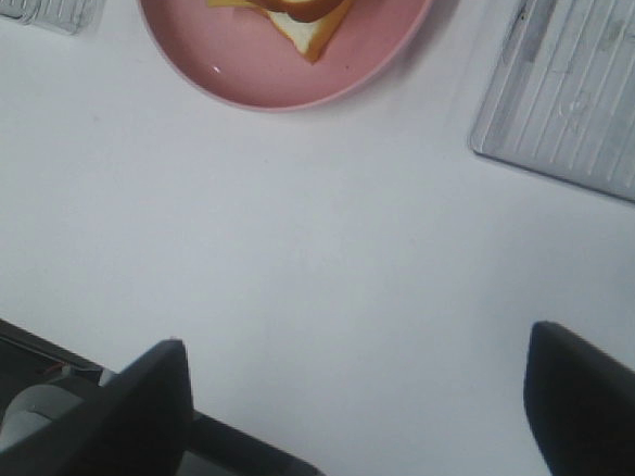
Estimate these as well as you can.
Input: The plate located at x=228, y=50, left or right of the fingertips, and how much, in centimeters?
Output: 7.5 cm to the left.
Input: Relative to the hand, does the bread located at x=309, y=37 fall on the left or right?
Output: Left.
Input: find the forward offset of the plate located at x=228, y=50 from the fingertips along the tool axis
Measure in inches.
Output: About 11.5 in.
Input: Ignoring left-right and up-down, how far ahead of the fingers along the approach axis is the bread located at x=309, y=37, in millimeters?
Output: About 257 mm.
